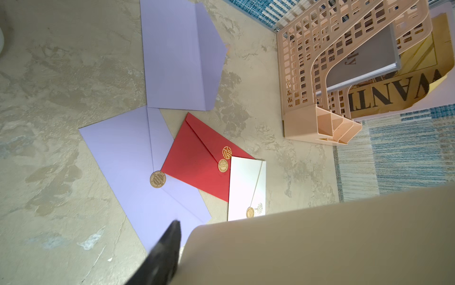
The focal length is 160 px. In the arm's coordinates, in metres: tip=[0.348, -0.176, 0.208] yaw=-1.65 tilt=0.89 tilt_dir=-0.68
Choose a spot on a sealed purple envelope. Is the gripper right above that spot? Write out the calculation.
Sealed purple envelope: pixel (128, 152)
Going straight down, the gripper lands at: (150, 197)
Gap right in the image: about -0.037 m
Gap up in the image: about 0.060 m
Image right, in the arm's axes = (cos(yaw), sin(yaw)) = (cos(-1.65), sin(-1.65)) = (-0.079, -0.997)
Image up, in the arm's axes = (-sin(yaw), cos(yaw)) = (0.997, -0.079)
Move = gap right * image right + gap up * image up = -0.037 * (-0.079, -0.997) + 0.060 * (0.997, -0.079) = (0.063, 0.032) m
New position = tip + move = (0.348, -0.176) + (0.063, 0.032) = (0.411, -0.144) m
Distance to move = sqrt(0.063^2 + 0.032^2) = 0.071 m
Lined up (within 0.02 m)? 0.071 >= 0.02, so no
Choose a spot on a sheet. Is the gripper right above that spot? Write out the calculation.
Sheet: pixel (246, 185)
Going straight down, the gripper lands at: (150, 197)
Gap right in the image: about 0.198 m
Gap up in the image: about 0.010 m
Image right, in the arm's axes = (cos(yaw), sin(yaw)) = (cos(-1.65), sin(-1.65)) = (-0.079, -0.997)
Image up, in the arm's axes = (-sin(yaw), cos(yaw)) = (0.997, -0.079)
Move = gap right * image right + gap up * image up = 0.198 * (-0.079, -0.997) + 0.010 * (0.997, -0.079) = (-0.006, -0.198) m
New position = tip + move = (0.348, -0.176) + (-0.006, -0.198) = (0.342, -0.374) m
Distance to move = sqrt((-0.006)^2 + (-0.198)^2) = 0.198 m
Lined up (within 0.02 m)? 0.198 >= 0.02, so no
